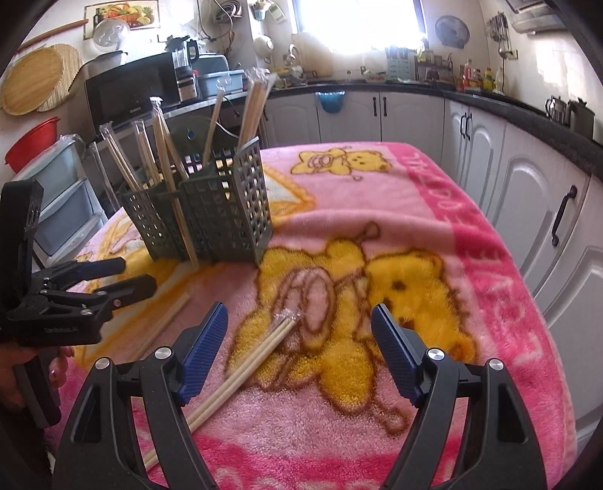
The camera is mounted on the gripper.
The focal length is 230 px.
In camera coordinates, the spot at 371,161 has a depth of 45cm.
The spot at 194,61 has a depth from the camera of 85cm.
Measured in 3D, the distance from the spot at 371,161 to the spot at 194,61 is 116cm.
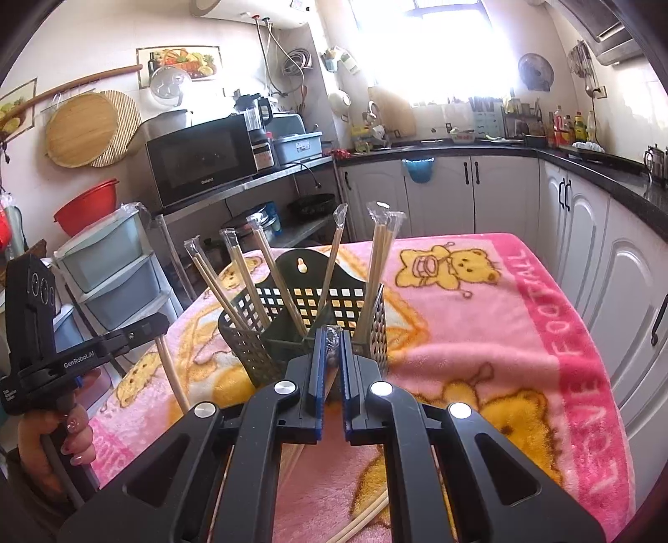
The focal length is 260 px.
In camera coordinates, the spot at 121,351 has a depth of 14cm.
The spot at 451,267 has a depth from the camera of 47cm.
Measured in 3D, the distance from the spot at 379,58 to the spot at 264,289 is 222cm.
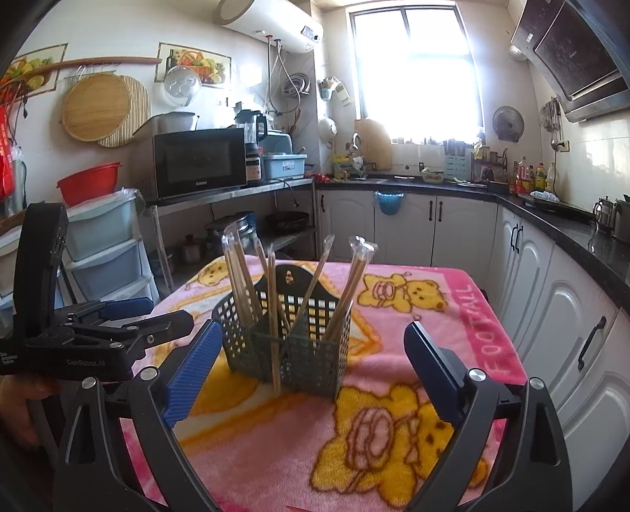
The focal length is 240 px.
In camera coordinates, the spot at 247,431 has a depth of 24cm.
The spot at 434,95 has a depth from the camera of 154cm.
Measured in 3D, the distance from the spot at 273,419 to the spot at 434,95 is 233cm.
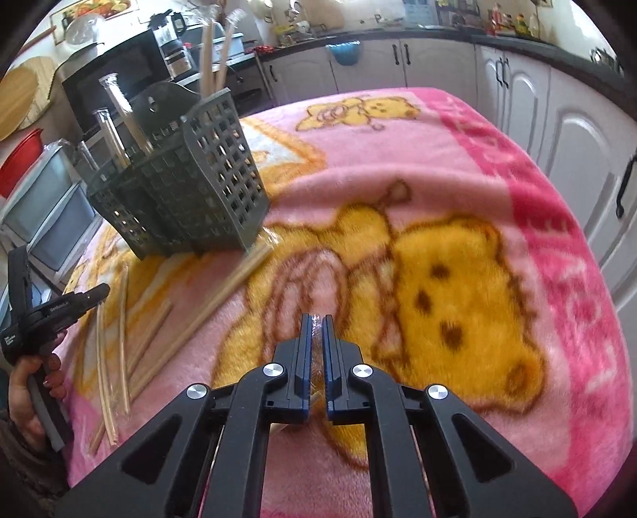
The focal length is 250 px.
In camera coordinates, the spot at 251,72 has a depth of 117cm.
The spot at 262,97 has a depth from the camera of 125cm.
Measured in 3D, the distance from the spot at 475,122 to the spot at 277,187 is 30cm.
